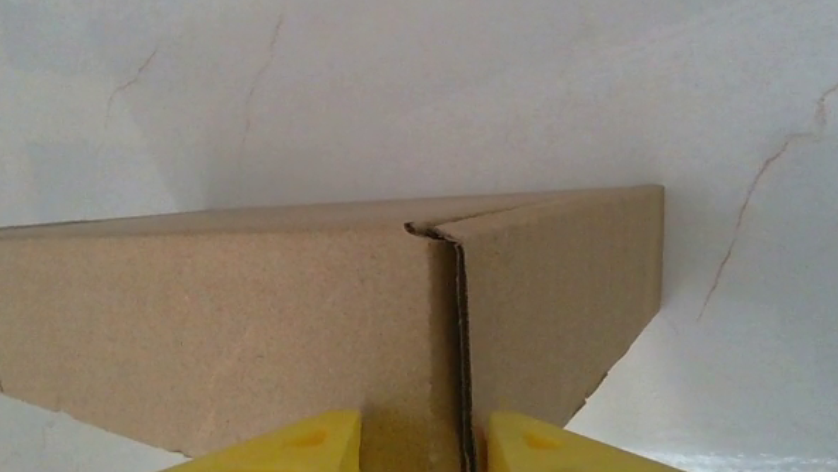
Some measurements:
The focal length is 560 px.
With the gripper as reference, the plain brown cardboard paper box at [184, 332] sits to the left.
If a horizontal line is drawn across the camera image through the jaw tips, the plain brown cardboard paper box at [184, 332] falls above it.
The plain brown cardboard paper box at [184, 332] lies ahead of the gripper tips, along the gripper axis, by 37 millimetres.
